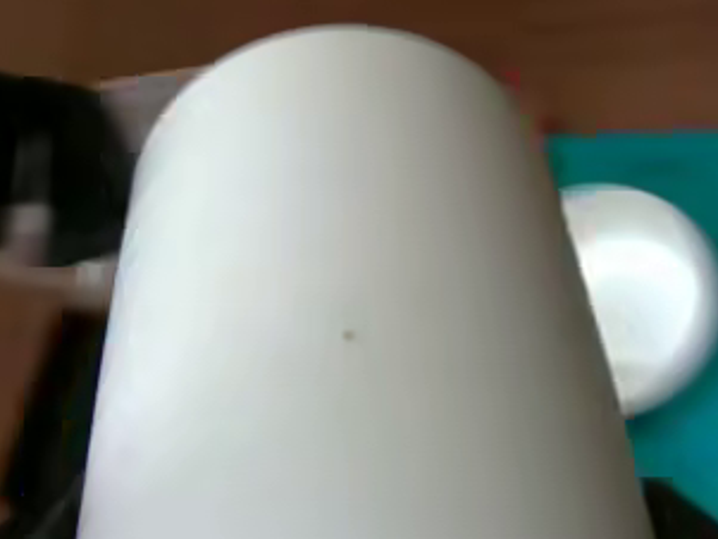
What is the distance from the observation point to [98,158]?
27.3 cm

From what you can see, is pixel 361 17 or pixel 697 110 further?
pixel 361 17

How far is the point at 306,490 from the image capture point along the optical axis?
6.9 centimetres

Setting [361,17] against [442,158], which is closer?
[442,158]

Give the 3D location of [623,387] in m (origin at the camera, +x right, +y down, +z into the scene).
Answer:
(0.141, 0.063, 0.414)

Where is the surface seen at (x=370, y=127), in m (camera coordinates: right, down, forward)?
(0.001, -0.017, 0.094)

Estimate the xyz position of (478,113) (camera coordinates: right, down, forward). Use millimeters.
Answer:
(16, -21, 102)

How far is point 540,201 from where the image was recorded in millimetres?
100

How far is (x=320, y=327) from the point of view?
0.254 feet

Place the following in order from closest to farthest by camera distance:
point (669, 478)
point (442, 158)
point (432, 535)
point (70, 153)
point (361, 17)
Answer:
point (432, 535)
point (442, 158)
point (70, 153)
point (669, 478)
point (361, 17)

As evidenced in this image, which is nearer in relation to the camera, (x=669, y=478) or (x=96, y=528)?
(x=96, y=528)

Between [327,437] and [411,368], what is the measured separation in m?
0.01

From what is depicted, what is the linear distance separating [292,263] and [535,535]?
0.116 ft

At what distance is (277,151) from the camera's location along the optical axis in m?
0.09

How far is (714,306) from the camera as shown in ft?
1.32

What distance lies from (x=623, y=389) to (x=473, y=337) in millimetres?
362

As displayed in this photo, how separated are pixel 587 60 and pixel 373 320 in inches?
19.92

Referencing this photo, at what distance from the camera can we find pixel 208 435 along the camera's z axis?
0.07 meters

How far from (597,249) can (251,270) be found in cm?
39.1

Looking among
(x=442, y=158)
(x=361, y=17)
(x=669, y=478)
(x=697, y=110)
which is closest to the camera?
(x=442, y=158)

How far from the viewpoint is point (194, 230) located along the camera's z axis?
90mm

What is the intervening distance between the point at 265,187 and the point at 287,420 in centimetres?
2.9

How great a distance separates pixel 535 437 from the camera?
76 mm
